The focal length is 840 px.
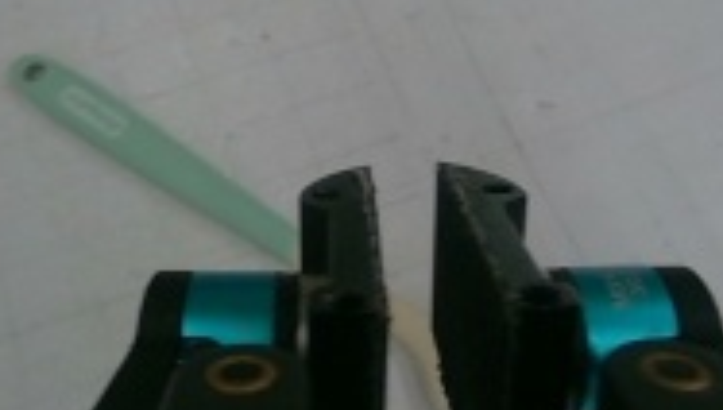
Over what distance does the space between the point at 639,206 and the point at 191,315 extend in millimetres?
181

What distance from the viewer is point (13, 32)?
262 mm

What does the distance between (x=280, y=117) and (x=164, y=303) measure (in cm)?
16.8

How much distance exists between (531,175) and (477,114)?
0.97 inches

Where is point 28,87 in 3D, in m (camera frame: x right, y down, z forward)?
(-0.100, -0.035, 0.247)

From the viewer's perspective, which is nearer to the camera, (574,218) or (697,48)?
(574,218)

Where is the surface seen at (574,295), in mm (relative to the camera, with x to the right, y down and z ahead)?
(20, 9, 80)

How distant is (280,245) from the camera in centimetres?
22.9

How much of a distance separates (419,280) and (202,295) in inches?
5.79

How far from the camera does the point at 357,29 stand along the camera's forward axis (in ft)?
0.861

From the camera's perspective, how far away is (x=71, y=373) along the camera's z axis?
0.720 ft

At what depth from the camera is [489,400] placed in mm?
86

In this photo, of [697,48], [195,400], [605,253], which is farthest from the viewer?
[697,48]

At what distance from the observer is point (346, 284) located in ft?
0.266

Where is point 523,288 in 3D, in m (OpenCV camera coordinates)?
(0.015, 0.008, 0.081)

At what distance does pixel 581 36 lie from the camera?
26.1 cm

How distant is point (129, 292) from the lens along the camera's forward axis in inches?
9.00

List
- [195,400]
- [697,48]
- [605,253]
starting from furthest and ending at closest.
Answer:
[697,48] > [605,253] > [195,400]

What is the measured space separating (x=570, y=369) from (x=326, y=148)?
6.77 inches

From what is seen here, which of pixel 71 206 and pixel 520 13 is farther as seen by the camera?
pixel 520 13

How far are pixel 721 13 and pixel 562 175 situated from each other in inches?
3.03

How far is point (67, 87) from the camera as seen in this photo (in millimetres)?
246
